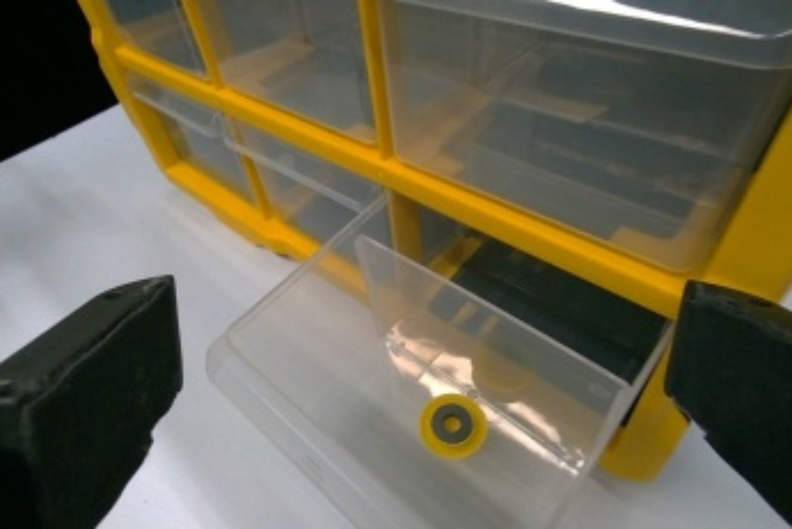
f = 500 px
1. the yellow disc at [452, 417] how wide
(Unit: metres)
Around 0.028 m
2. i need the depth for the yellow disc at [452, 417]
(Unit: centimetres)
Around 21.9 cm
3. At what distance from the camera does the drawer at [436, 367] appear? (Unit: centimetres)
Around 25.5 cm
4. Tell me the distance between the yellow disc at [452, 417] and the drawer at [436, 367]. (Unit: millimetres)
Around 39 mm
